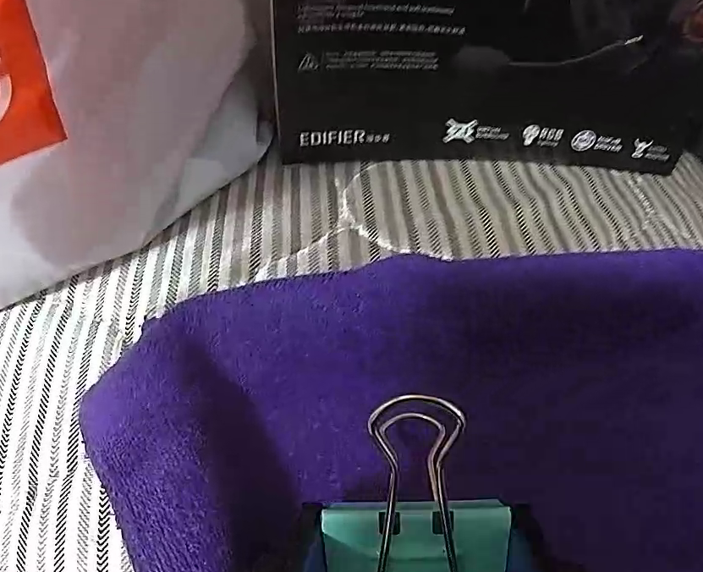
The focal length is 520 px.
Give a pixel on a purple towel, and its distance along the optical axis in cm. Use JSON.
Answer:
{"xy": [635, 390], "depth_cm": 15.2}

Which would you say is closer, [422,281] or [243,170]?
[422,281]

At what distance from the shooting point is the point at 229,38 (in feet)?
0.588

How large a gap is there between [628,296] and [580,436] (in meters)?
0.048

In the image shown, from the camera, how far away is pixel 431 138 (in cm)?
23.0

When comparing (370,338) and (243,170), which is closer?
(370,338)

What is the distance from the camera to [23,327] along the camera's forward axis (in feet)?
0.597

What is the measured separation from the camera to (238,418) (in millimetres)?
133

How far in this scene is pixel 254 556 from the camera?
10.7cm

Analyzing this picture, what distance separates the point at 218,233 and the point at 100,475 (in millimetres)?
119

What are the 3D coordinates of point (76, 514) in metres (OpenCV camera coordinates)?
(-0.089, 0.066, 0.135)

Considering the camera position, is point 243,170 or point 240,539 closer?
point 240,539

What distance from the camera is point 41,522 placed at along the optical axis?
133 millimetres

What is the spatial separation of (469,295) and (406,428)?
4.2 centimetres

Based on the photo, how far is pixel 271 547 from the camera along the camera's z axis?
114 mm

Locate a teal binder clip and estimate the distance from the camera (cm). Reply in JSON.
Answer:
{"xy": [414, 555], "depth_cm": 9.8}

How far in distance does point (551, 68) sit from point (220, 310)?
16.9cm

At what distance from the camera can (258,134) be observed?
0.224 meters

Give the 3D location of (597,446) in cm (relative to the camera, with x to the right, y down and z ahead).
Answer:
(7.5, 4.7, 14.0)
